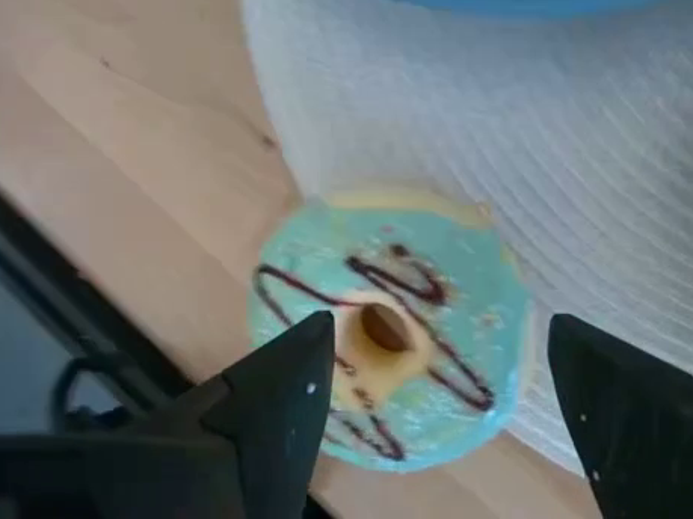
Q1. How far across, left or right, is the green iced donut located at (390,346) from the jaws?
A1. 0.014 m left

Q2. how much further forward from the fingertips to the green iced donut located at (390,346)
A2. About 0.013 m

